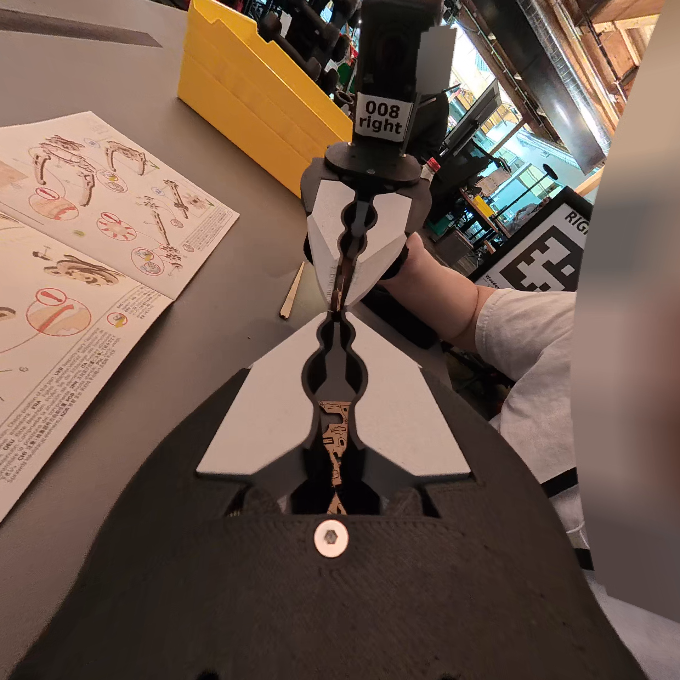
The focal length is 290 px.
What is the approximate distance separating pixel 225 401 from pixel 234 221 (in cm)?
26.9

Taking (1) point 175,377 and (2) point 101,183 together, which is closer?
(1) point 175,377

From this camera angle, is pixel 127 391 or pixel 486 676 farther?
pixel 127 391

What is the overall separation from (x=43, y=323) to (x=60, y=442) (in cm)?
5.6

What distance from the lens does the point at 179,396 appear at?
0.551 feet

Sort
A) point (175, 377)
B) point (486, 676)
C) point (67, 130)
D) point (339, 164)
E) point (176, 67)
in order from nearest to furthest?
point (486, 676) < point (175, 377) < point (339, 164) < point (67, 130) < point (176, 67)

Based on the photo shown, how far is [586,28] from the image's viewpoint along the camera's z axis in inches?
155.02

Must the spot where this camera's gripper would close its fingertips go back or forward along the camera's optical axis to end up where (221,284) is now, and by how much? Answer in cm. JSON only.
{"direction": "forward", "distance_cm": 8.6}

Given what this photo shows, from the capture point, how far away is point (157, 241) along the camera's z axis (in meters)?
0.218

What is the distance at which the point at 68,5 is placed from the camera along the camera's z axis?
0.328 m

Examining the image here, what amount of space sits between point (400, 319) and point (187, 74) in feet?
1.332

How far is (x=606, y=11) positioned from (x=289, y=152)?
6.184 metres

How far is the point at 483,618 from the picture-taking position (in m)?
0.041

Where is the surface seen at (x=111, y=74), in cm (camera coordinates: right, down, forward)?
(-24.4, -28.3, 30.5)

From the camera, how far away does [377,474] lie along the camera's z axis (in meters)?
0.069

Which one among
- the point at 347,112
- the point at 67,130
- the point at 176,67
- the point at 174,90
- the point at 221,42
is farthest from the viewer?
the point at 347,112

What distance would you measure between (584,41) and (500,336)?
21.100 feet

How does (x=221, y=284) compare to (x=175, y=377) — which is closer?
(x=175, y=377)

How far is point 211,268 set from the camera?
0.791ft

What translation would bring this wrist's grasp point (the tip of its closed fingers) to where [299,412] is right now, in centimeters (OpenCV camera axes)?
(-1.1, 3.5, -7.3)

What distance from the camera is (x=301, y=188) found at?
187 mm

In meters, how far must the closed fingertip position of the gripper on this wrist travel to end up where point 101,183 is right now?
0.216

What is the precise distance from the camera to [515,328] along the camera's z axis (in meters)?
0.361

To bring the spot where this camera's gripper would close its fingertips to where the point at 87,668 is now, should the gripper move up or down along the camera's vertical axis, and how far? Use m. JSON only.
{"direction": "down", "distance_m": 0.058}

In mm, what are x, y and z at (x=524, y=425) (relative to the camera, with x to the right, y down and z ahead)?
(210, 98, 325)

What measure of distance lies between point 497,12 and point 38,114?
663.1cm

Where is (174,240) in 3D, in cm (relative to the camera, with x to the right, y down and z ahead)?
(-13.3, -8.0, 22.9)
